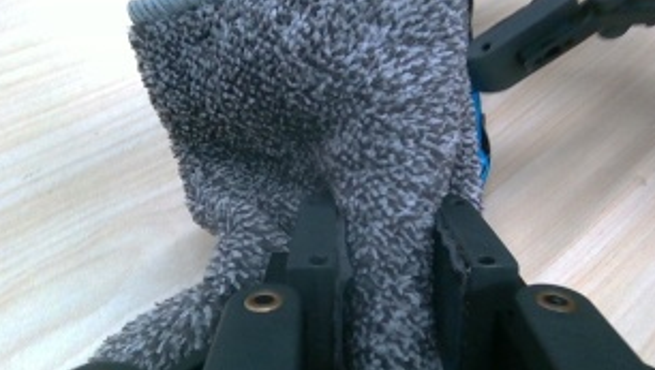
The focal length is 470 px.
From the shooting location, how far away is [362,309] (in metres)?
0.075

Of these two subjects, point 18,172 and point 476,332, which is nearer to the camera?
point 476,332

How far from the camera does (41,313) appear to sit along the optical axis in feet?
0.503

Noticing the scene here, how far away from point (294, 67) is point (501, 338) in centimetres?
5.4

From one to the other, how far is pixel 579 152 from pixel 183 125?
0.196m

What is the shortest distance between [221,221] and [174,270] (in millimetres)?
78

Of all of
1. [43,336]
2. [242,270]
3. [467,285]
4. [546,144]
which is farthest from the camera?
[546,144]

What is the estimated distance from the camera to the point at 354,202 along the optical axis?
0.254 feet

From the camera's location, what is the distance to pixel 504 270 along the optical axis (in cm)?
6.7

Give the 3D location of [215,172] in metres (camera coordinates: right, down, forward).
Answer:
(-0.024, -0.003, 0.100)

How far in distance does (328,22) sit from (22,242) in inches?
5.78

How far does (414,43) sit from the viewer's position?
0.250 ft

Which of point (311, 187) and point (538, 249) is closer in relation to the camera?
point (311, 187)

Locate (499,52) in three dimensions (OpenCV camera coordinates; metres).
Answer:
(0.056, -0.043, 0.150)

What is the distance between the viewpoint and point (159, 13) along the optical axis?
8.8 cm

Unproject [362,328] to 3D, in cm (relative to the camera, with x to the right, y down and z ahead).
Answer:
(0.6, 2.3, 7.4)

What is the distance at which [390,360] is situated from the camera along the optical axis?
0.073 metres

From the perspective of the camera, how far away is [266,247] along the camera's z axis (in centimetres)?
9.2

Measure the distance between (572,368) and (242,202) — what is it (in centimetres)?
6.8

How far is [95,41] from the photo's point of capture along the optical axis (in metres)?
0.215

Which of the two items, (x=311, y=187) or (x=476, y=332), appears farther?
(x=311, y=187)

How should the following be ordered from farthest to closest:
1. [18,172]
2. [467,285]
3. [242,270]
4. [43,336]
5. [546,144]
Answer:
1. [546,144]
2. [18,172]
3. [43,336]
4. [242,270]
5. [467,285]

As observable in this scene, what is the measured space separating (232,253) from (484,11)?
23.4 cm
